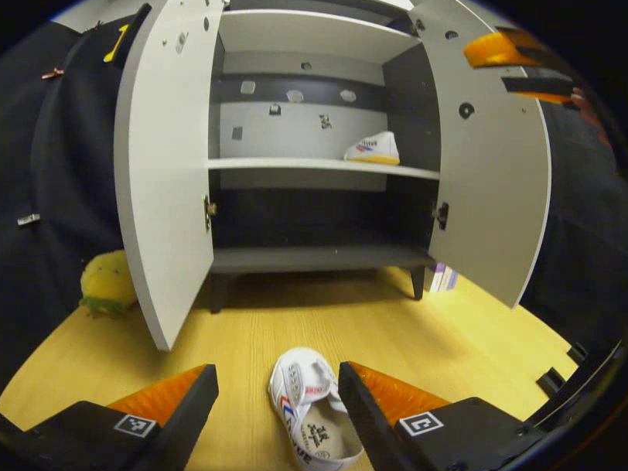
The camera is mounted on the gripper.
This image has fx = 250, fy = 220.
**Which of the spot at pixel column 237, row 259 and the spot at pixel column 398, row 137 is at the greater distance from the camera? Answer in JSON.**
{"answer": "spot at pixel column 398, row 137"}

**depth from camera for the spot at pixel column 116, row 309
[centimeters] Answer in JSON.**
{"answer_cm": 36.9}

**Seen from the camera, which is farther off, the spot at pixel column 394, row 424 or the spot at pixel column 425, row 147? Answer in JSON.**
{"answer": "spot at pixel column 425, row 147"}

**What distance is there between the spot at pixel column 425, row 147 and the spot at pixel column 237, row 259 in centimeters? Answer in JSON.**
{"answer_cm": 51.2}

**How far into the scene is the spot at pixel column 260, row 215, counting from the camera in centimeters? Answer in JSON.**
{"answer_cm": 67.5}

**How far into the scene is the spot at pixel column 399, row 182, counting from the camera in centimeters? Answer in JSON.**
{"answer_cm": 62.9}

